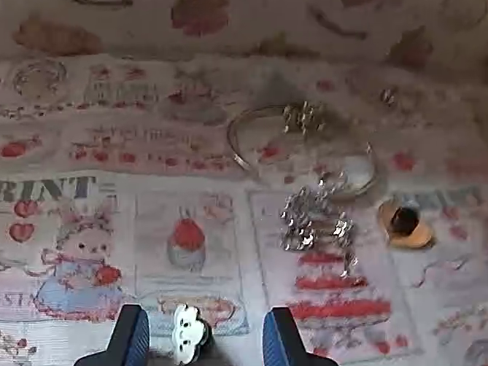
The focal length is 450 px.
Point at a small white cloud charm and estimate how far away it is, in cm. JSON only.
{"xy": [187, 333], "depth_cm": 12.9}
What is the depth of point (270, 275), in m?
0.151
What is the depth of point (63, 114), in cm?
19.1
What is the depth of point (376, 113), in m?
0.218
